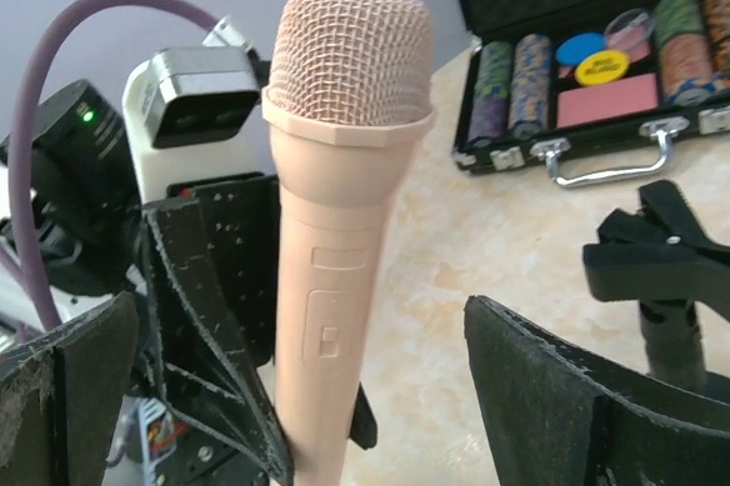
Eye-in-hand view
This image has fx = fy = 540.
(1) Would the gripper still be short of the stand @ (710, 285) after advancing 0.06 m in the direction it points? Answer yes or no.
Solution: no
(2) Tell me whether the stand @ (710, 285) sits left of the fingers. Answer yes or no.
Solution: no
